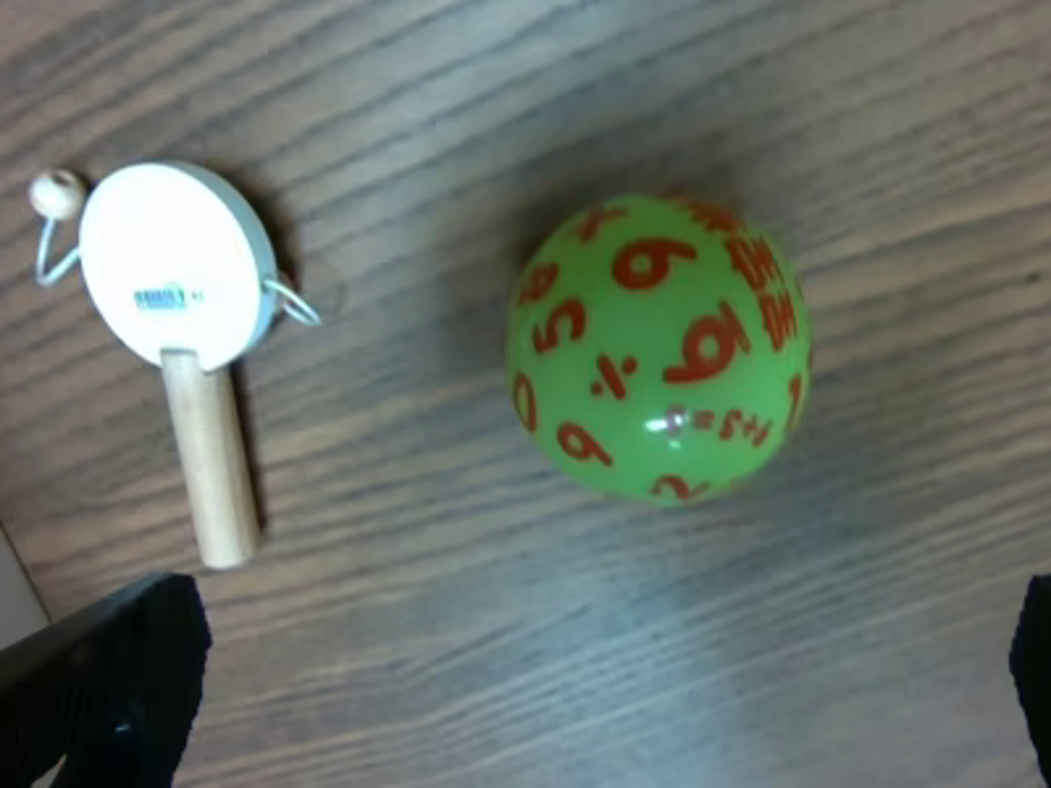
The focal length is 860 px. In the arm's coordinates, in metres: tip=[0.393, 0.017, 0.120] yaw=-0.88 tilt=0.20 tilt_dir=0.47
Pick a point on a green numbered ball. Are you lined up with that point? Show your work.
Green numbered ball: pixel (660, 316)
Spot straight below the gripper: (582, 419)
Gap right in the image ≈ 0.015 m
Gap up in the image ≈ 0.019 m
Image right, in the arm's axes = (cos(yaw), sin(yaw)) = (cos(-0.88), sin(-0.88)) = (0.637, -0.771)
Image up, in the arm's axes = (-sin(yaw), cos(yaw)) = (0.771, 0.637)
Move = gap right × image right + gap up × image up = 0.015 × (0.637, -0.771) + 0.019 × (0.771, 0.637) = (0.024, 0.001) m
Goal = tip + move = (0.393, 0.017) + (0.024, 0.001) = (0.417, 0.018) m
Distance to move = √(0.024² + 0.001²) = 0.024 m
Lined up (within 0.02 m)? 0.024 ≥ 0.02, so no
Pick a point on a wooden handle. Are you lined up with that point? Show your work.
Wooden handle: pixel (198, 392)
Spot straight below the gripper: (582, 419)
Gap right in the image ≈ -0.093 m
Gap up in the image ≈ -0.012 m (measured in the arm's xy plane; from this camera angle, the point appears above the landing spot)
Image right, in the arm's axes = (cos(yaw), sin(yaw)) = (cos(-0.88), sin(-0.88)) = (0.637, -0.771)
Image up, in the arm's axes = (-sin(yaw), cos(yaw)) = (0.771, 0.637)
Move = gap right × image right + gap up × image up = -0.093 × (0.637, -0.771) + (-0.012) × (0.771, 0.637) = (-0.068, 0.064) m
Goal = tip + move = (0.393, 0.017) + (-0.068, 0.064) = (0.325, 0.081) m
Distance to move = √((-0.068)² + 0.064²) = 0.093 m
Lined up (within 0.02 m)? 0.093 ≥ 0.02, so no
